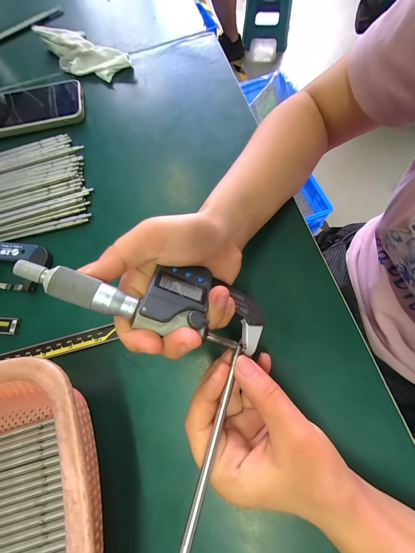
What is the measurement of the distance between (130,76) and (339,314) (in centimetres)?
41.5

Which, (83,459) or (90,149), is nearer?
(83,459)

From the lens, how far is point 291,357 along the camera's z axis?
22.9cm

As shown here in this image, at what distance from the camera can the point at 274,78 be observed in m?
0.912

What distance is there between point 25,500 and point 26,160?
0.345 metres

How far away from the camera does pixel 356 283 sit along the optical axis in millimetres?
321

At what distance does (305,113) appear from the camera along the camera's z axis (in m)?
0.233

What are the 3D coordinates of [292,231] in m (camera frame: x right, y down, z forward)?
(0.090, -0.048, 0.253)

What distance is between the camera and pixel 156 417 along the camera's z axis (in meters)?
0.216

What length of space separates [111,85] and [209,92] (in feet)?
0.461

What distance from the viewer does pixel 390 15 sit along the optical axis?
17.4 cm

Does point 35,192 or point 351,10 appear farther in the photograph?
point 351,10

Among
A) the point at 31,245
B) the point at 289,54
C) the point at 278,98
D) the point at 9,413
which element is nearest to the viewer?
the point at 9,413

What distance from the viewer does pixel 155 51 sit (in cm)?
36.9

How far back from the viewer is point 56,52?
0.357m

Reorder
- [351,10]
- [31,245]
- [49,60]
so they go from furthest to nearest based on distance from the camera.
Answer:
[351,10] → [49,60] → [31,245]

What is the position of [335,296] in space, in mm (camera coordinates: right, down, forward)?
(128, 20, 239)

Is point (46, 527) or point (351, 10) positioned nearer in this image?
point (46, 527)

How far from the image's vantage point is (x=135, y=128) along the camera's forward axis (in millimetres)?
337

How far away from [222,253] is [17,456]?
0.230m

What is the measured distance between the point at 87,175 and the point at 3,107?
215mm

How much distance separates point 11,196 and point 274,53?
198.1 centimetres

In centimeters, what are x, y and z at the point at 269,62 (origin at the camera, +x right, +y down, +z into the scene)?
(40.5, -139.9, 156.0)
